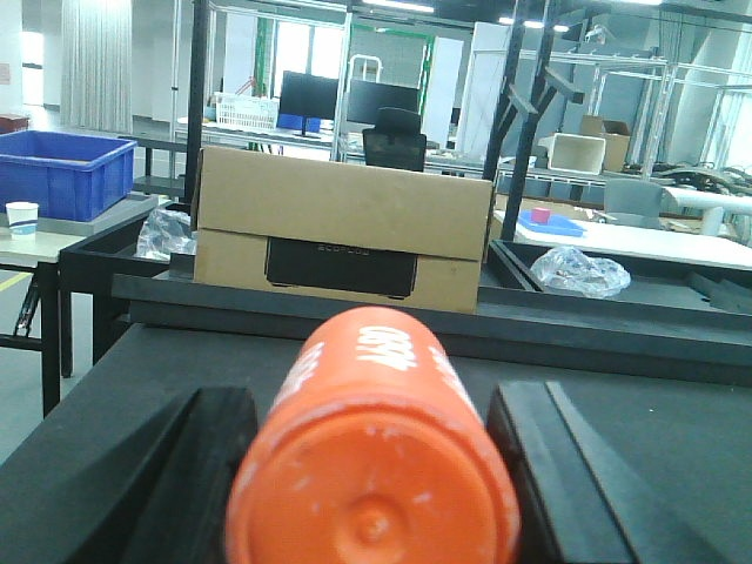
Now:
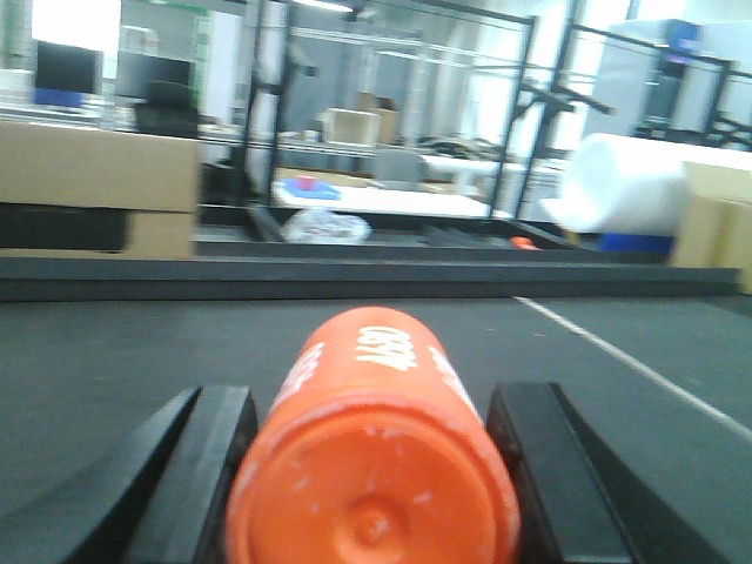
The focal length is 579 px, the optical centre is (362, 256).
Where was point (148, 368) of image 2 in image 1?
hidden
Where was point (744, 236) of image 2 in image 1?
out of view
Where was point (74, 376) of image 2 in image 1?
hidden
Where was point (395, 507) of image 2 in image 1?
moved
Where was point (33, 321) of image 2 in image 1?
hidden
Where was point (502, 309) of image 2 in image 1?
out of view
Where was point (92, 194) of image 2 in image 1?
[386, 238]
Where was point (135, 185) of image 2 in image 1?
[426, 230]
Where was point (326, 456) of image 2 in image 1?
moved
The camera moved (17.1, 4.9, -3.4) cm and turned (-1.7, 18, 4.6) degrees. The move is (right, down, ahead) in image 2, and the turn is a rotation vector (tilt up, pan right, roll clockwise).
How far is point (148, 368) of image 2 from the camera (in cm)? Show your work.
Match in image 1: hidden, so can't triangulate
Depth ≈ 78.6 cm
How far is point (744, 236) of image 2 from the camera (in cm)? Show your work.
Match in image 1: out of view, so can't triangulate
Depth ≈ 155.4 cm
